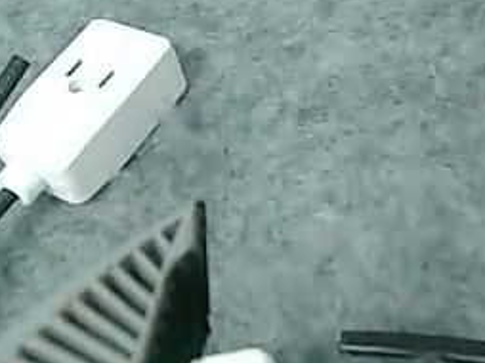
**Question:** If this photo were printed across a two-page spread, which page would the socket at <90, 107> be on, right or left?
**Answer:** left

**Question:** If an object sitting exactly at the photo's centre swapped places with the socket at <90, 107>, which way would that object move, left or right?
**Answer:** left

